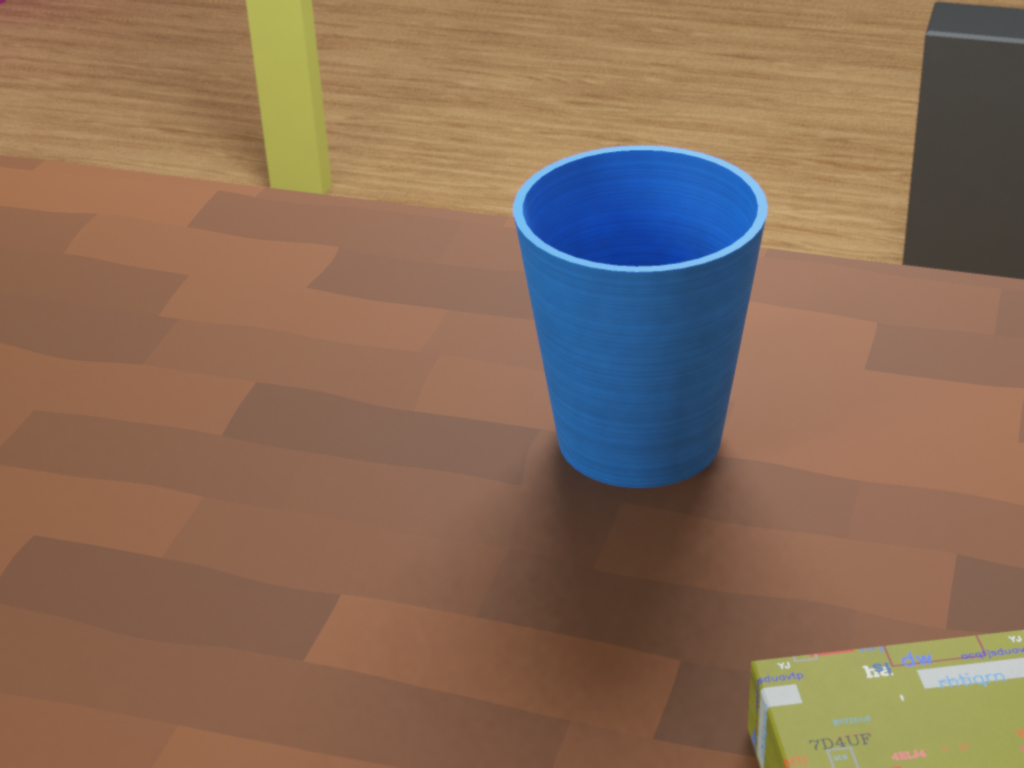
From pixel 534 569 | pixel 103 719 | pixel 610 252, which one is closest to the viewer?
pixel 103 719

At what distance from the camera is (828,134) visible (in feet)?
9.272

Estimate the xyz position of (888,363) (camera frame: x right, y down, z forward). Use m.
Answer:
(0.143, -0.008, 0.686)

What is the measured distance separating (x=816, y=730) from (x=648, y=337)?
14.7cm

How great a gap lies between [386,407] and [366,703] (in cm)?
15.4

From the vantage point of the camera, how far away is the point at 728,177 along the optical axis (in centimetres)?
61.8

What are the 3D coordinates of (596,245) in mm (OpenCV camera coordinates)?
(30, -49, 644)

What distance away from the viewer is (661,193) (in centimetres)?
63.7

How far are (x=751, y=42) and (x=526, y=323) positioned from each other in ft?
8.181

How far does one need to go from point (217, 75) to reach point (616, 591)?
262.8 centimetres

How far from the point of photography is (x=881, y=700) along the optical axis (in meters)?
0.503

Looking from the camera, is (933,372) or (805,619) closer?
(805,619)

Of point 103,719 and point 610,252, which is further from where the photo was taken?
point 610,252

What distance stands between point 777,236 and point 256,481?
2.008 meters

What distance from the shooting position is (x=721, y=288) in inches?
22.84

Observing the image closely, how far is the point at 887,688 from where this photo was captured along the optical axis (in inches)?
19.94

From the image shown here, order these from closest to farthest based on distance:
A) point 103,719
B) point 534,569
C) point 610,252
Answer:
point 103,719 < point 534,569 < point 610,252

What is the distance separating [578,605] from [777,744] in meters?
0.106

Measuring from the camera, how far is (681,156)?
62.8cm

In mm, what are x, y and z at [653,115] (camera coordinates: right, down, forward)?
(228, -432, 2903)

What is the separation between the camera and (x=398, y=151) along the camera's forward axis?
283.6cm

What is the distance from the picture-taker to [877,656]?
51.7 centimetres

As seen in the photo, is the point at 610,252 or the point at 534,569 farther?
the point at 610,252
